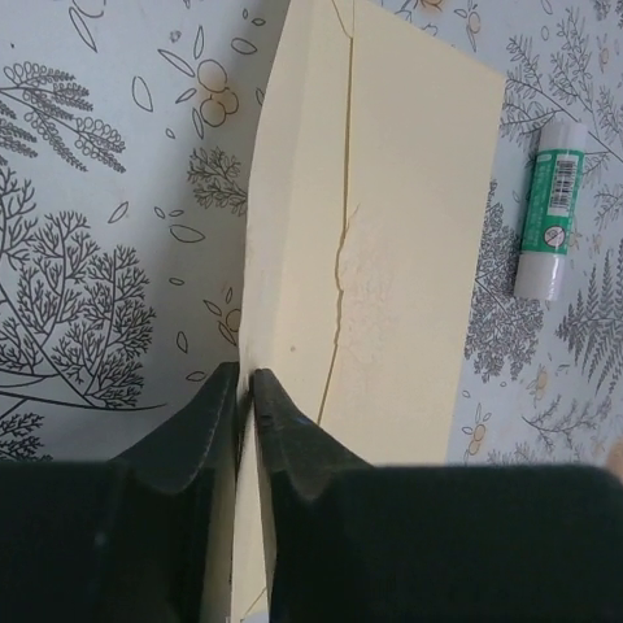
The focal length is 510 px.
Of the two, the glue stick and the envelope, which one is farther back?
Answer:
the glue stick
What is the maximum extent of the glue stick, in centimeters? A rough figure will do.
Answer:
8 centimetres
